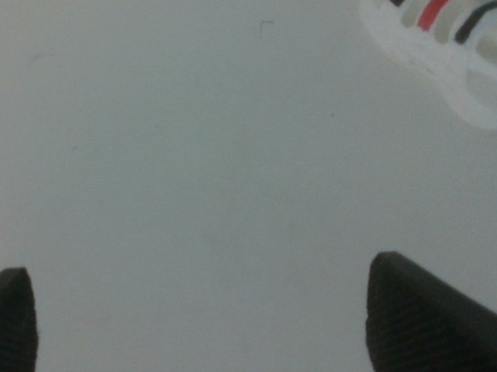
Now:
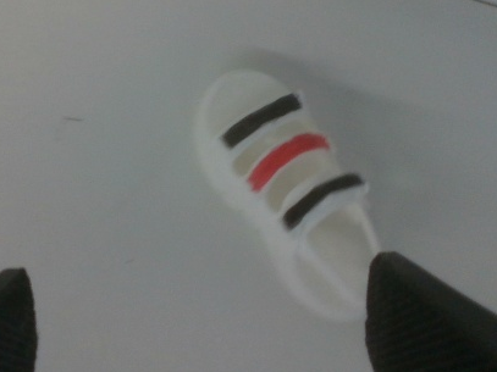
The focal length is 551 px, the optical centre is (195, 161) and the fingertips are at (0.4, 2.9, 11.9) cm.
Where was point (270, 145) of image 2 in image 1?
out of view
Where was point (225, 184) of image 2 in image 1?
[395, 40]
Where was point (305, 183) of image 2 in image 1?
[463, 14]
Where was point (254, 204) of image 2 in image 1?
[425, 43]
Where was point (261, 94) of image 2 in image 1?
out of view
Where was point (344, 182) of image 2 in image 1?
[494, 4]
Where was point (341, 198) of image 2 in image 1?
[495, 14]
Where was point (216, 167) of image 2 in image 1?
[385, 29]
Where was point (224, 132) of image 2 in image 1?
out of view
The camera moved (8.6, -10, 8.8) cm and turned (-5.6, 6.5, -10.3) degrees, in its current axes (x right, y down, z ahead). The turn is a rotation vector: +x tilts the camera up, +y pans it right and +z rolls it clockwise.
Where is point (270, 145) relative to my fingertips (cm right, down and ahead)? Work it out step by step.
In image 1: out of view, so can't triangulate
Depth ~ 24.5 cm
Right of the camera = (x - centre x) * depth / focal length = (270 - 195) * 24.5 / 551 = 3.3 cm
Down from the camera = (y - centre y) * depth / focal length = (145 - 161) * 24.5 / 551 = -0.7 cm
Offset = (right, down, depth) - fingertips = (3.3, -0.7, 24.5) - (0.4, 2.9, 11.9) = (2.9, -3.6, 12.6) cm
Would the fingertips close on that exact spot? no
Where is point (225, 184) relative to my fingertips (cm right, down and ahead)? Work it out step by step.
In image 1: (395, 40)
Lens distortion: small
Without the rotation = (395, 40) rotated by (5.6, -6.5, 10.3) degrees = (353, 20)
Parallax in y = 20 - 184 = -164 px
Pixels from centre = 20 - 161 = -141 px
Depth = (focal length * move down - pixels from centre * move ahead) / parallax = (551 * (-10) - (-141) * 8.8) / (-164) = (-5510 - (-1240.8)) / (-164) = -4269.2 / (-164) = 26.0 cm
Right of the camera = (x - centre x) * depth / focal length = (225 - 195) * 26.0 / 551 = 1.4 cm
Down from the camera = (y - centre y) * depth / focal length = (184 - 161) * 26.0 / 551 = 1.1 cm
Offset = (right, down, depth) - fingertips = (1.4, 1.1, 26.0) - (0.4, 2.9, 11.9) = (1.0, -1.8, 14.1) cm
Would the fingertips close on that exact spot? no
